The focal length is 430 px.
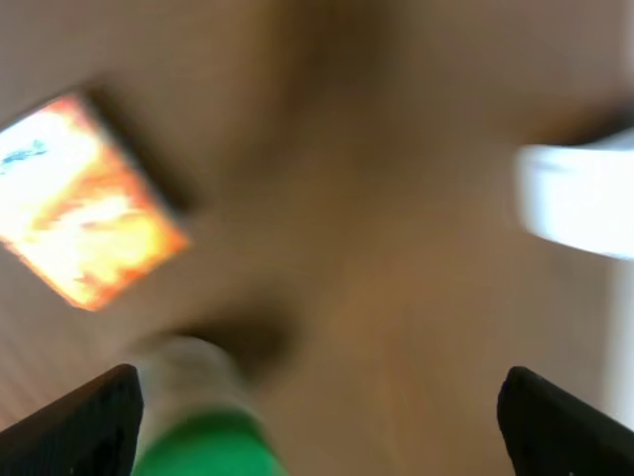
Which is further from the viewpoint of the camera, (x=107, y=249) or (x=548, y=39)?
(x=548, y=39)

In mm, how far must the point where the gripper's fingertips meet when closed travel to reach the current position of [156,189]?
153

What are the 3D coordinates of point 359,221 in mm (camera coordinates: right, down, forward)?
(28, -11, 285)

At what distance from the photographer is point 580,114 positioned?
364 millimetres

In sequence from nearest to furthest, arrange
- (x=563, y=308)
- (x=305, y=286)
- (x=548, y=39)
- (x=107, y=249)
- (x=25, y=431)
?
1. (x=25, y=431)
2. (x=107, y=249)
3. (x=305, y=286)
4. (x=548, y=39)
5. (x=563, y=308)

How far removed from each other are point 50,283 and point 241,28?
0.15 m

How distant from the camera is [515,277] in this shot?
40.0 centimetres

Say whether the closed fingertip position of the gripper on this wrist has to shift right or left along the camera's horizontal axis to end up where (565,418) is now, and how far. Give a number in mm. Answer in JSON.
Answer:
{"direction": "right", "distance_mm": 42}

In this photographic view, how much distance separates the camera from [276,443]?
0.32m

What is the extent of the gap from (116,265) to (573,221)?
1.045 ft

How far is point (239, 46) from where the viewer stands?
0.21m

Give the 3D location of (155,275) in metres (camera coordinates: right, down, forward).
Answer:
(-0.086, 0.020, 0.227)

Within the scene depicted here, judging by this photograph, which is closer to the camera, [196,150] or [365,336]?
[196,150]

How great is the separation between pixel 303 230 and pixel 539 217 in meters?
0.21

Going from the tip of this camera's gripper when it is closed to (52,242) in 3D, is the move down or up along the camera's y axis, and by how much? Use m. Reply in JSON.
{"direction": "up", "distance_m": 0.032}

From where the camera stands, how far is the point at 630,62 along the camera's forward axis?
37.3 centimetres

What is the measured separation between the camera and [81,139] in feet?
0.59

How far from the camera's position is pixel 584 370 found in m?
0.55

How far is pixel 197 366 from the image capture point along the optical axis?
22.3 cm

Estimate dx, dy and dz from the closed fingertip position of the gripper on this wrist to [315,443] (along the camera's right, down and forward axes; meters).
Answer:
(-0.001, 0.128, 0.242)

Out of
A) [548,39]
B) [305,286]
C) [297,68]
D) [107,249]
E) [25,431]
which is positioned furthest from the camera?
[548,39]

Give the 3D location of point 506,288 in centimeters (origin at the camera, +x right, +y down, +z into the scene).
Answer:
(17.6, 4.7, 39.8)

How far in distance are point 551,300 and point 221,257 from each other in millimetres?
367

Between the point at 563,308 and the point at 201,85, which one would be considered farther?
the point at 563,308

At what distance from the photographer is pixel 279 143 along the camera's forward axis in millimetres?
238

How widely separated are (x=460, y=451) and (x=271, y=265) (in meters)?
0.34

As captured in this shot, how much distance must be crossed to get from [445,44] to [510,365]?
13.26 inches
